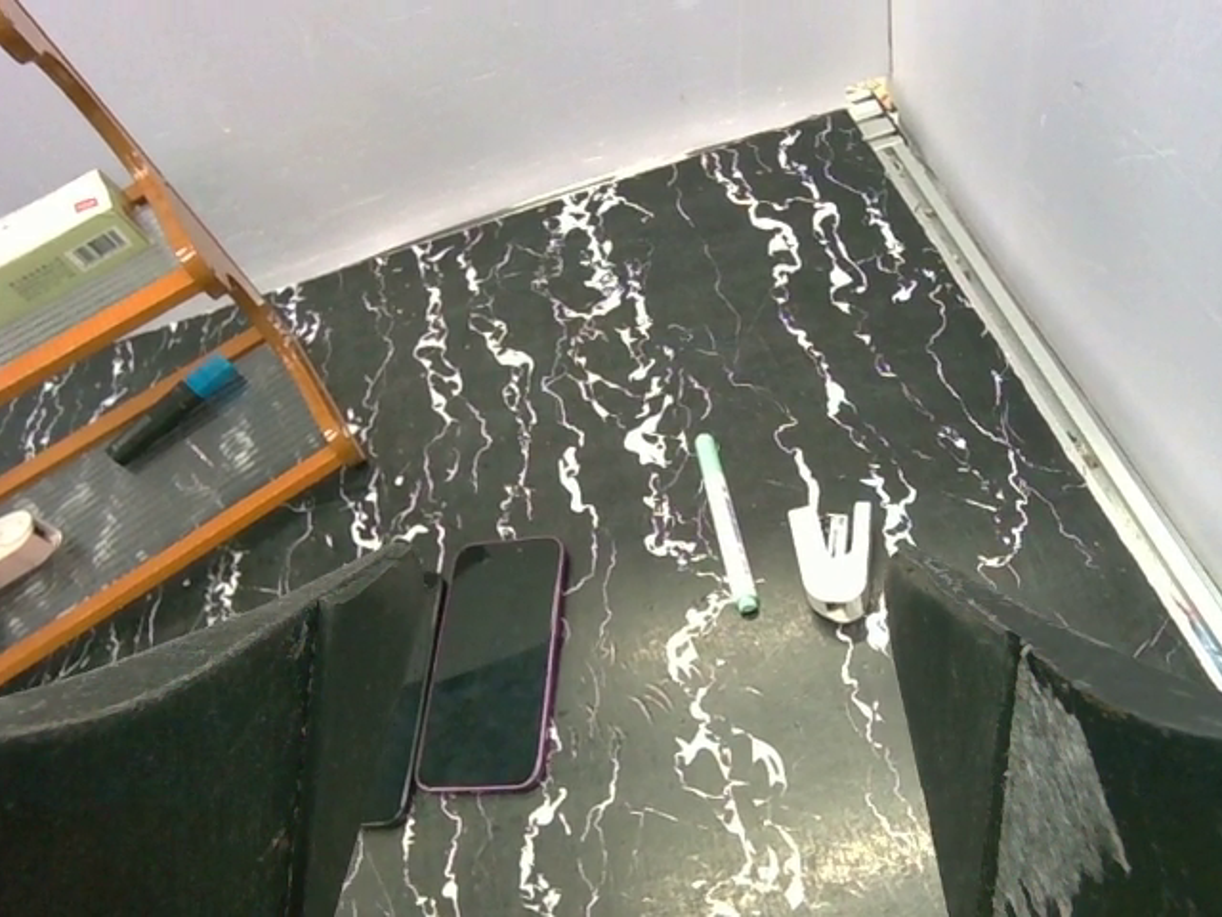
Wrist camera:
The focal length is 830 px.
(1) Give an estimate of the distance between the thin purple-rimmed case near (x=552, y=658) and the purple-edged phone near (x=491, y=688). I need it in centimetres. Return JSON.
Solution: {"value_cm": 3.7}
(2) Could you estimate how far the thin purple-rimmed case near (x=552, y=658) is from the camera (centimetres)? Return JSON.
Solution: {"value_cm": 45.9}
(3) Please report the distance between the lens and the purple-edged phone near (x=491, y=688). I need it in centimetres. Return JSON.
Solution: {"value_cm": 45.4}
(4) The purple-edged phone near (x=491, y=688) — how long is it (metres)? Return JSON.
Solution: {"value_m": 0.145}
